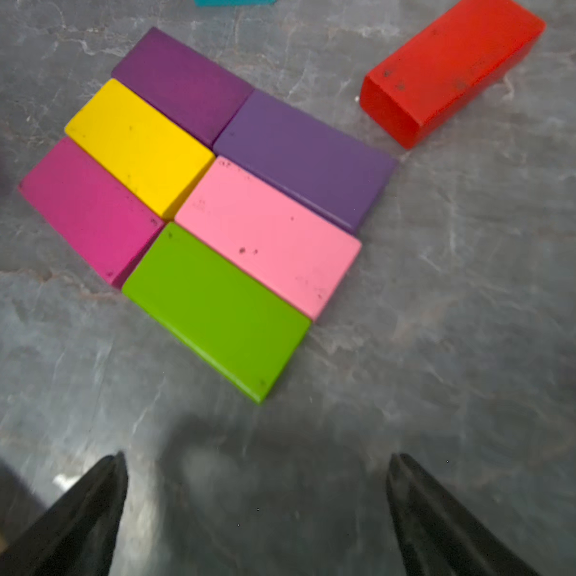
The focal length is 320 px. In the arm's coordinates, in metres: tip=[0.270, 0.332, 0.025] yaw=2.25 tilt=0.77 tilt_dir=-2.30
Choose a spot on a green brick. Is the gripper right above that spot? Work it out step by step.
Green brick: at (217, 308)
Spot straight below the gripper: (264, 463)
Offset right in the image ≈ -0.013 m
Offset up in the image ≈ 0.044 m
Image right, in the arm's axes = (cos(yaw), sin(yaw)) = (cos(2.25), sin(2.25)) = (-0.628, 0.778)
Image up, in the arm's axes = (-sin(yaw), cos(yaw)) = (-0.778, -0.628)
Move = offset right · image right + offset up · image up = -0.013 · (-0.628, 0.778) + 0.044 · (-0.778, -0.628) = (-0.026, -0.038) m
Goal = tip + move = (0.270, 0.332) + (-0.026, -0.038) = (0.244, 0.294) m
Distance to move = √((-0.026)² + (-0.038)²) = 0.046 m
Lined up (within 0.02 m)? 0.046 ≥ 0.02, so no
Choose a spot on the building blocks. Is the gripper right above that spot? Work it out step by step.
Building blocks: at (269, 234)
Spot straight below the gripper: (264, 463)
Offset right in the image ≈ 0.005 m
Offset up in the image ≈ 0.068 m
Image right, in the arm's axes = (cos(yaw), sin(yaw)) = (cos(2.25), sin(2.25)) = (-0.628, 0.778)
Image up, in the arm's axes = (-sin(yaw), cos(yaw)) = (-0.778, -0.628)
Move = offset right · image right + offset up · image up = 0.005 · (-0.628, 0.778) + 0.068 · (-0.778, -0.628) = (-0.056, -0.039) m
Goal = tip + move = (0.270, 0.332) + (-0.056, -0.039) = (0.214, 0.293) m
Distance to move = √((-0.056)² + (-0.039)²) = 0.068 m
Lined up (within 0.02 m)? 0.068 ≥ 0.02, so no
